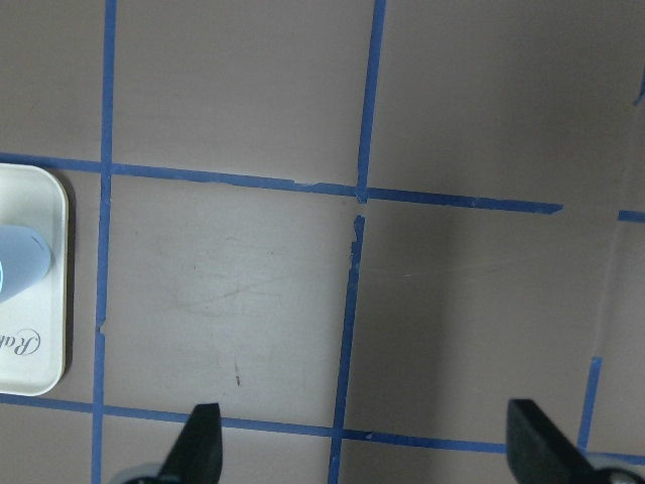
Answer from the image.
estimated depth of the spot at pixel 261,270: 0.446 m
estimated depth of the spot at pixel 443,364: 0.454 m
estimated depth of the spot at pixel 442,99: 0.421 m
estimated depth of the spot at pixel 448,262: 0.440 m
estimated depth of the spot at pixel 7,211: 0.442 m
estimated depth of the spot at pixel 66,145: 0.436 m
